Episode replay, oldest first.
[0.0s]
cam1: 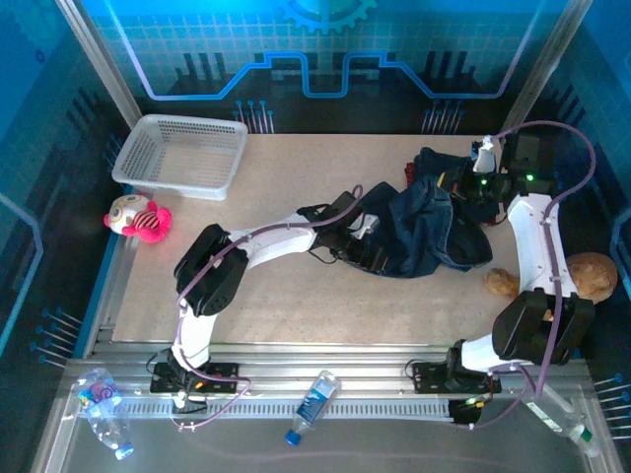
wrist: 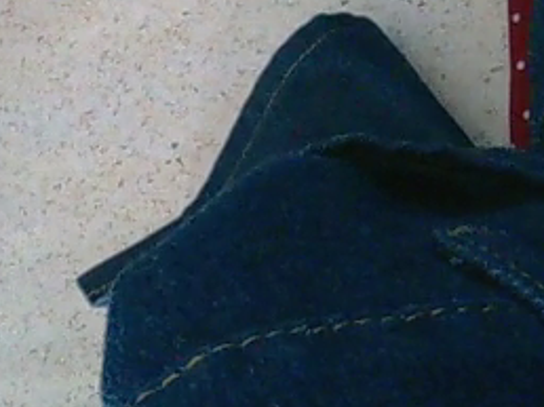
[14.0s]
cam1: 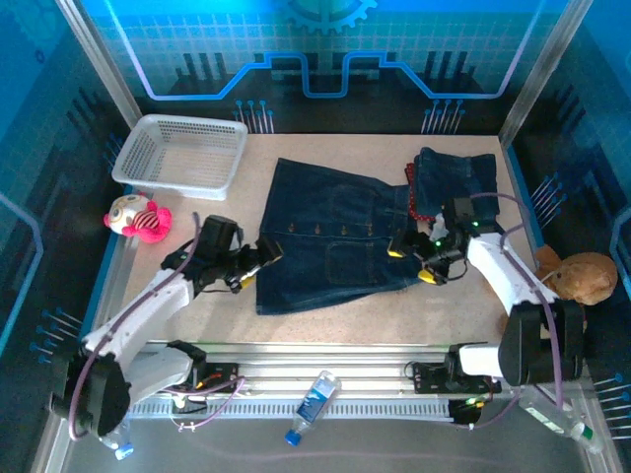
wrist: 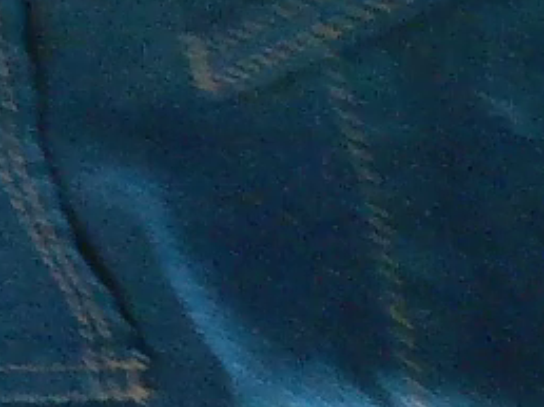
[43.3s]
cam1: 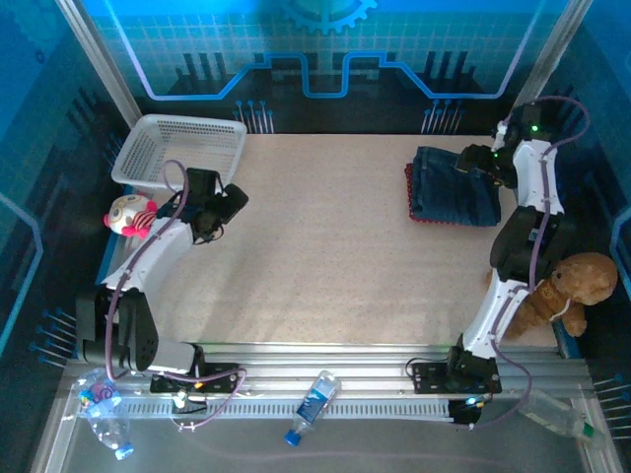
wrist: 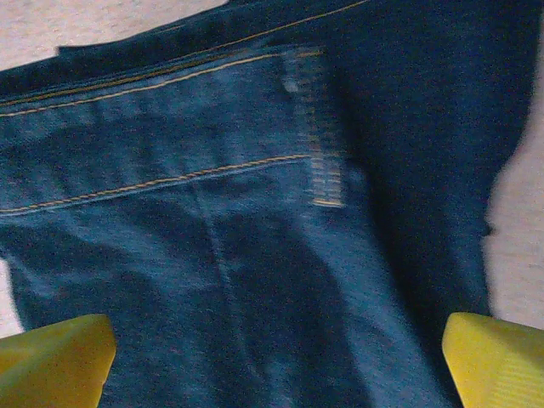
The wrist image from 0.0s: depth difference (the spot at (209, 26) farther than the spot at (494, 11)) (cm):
7.5
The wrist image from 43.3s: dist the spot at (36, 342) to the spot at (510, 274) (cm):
25.2
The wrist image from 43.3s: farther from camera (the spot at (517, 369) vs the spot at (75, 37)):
spot at (75, 37)
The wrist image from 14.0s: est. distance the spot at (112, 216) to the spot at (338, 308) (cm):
5.7
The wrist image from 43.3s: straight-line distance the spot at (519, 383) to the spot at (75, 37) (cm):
35.1
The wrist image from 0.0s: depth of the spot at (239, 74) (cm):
40.9
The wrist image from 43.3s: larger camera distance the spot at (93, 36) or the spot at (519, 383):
spot at (93, 36)
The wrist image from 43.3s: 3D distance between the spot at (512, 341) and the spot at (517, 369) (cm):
0.7
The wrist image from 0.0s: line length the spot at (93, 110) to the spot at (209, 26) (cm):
8.3
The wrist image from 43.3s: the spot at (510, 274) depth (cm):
21.5
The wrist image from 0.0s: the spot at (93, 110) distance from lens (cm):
45.6
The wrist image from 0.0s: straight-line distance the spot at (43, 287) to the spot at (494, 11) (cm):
26.8
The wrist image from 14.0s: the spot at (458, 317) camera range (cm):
13.7
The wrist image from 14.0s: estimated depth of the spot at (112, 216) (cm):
17.8
